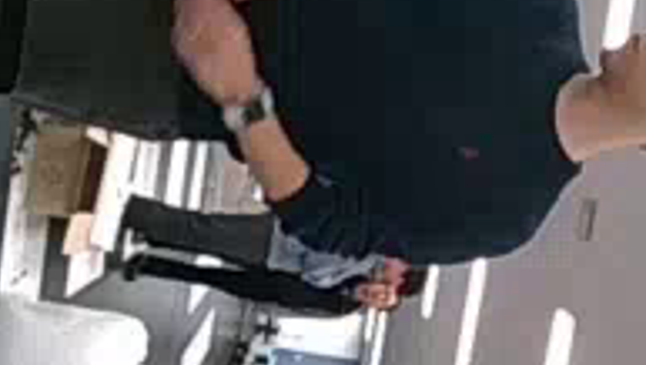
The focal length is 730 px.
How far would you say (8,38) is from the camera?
0.439 m

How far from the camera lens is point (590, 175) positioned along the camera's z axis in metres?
4.488

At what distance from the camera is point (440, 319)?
8.200m

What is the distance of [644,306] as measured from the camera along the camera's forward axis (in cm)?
349.2

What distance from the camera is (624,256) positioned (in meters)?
3.818

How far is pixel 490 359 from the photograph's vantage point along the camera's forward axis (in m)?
6.011

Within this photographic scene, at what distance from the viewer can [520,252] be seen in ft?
18.671

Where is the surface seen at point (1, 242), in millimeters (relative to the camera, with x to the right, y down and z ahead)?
(-1145, 215, 2571)

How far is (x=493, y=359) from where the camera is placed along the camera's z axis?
5.938 meters

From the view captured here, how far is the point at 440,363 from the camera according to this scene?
25.589ft
